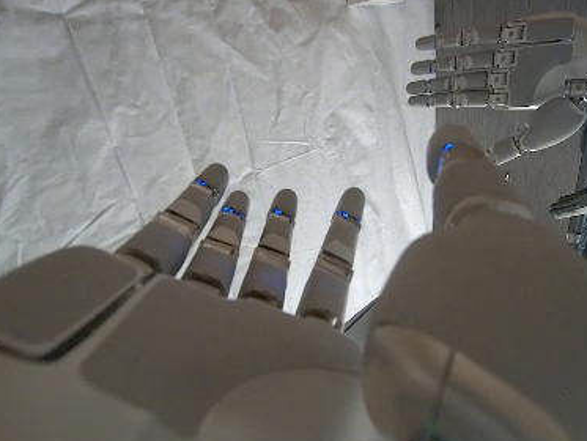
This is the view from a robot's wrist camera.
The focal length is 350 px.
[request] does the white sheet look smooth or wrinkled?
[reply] the white sheet looks wrinkled, with creases running across it.
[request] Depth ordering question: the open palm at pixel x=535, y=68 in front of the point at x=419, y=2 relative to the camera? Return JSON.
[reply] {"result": true}
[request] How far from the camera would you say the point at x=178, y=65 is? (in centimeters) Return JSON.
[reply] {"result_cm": 58.5}
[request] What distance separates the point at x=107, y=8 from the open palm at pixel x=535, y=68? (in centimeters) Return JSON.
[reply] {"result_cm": 55.6}
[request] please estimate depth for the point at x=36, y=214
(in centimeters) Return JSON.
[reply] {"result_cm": 49.5}
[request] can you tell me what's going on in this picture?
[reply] a pale robot hand with small blue lights on its fingers is held over a creased white sheet, with another robot hand off to the upper right.
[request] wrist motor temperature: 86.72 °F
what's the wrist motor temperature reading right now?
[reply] 86.72 °F
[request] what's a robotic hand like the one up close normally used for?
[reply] grasping and handling objects
